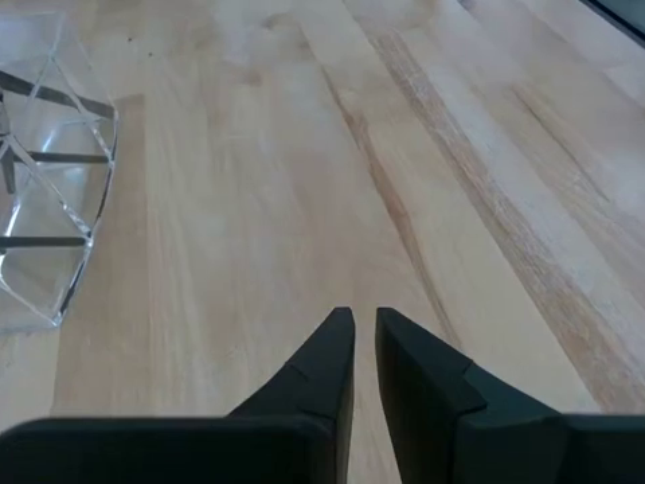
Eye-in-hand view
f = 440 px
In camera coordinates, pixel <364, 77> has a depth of 0.336 m.
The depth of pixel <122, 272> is 0.244 m.
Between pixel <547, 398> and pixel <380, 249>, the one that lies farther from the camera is pixel <380, 249>.
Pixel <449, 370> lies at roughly 0.071 m from the camera.
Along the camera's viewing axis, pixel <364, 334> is 0.210 m out.
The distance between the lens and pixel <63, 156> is 0.304 m.
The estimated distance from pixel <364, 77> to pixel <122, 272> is 0.224 m.
